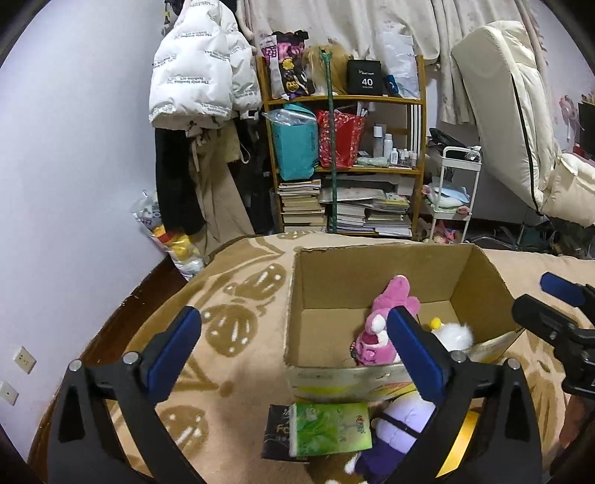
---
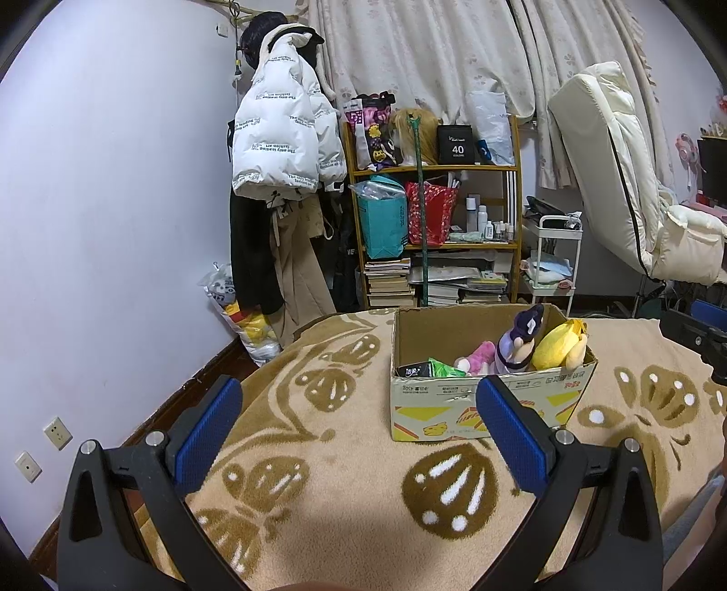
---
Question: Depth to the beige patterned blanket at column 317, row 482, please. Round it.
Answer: Roughly 27 cm from the viewpoint.

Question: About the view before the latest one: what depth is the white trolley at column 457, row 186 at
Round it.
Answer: The camera is 88 cm from the white trolley at column 457, row 186.

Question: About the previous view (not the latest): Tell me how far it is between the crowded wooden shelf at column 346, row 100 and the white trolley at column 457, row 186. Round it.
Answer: 66 cm

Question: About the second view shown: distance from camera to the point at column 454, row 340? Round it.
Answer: It's about 39 cm away.

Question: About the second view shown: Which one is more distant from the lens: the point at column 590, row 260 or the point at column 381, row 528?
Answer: The point at column 590, row 260 is deeper.

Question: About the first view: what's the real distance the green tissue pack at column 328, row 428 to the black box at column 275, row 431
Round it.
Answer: It comes to 5 cm.

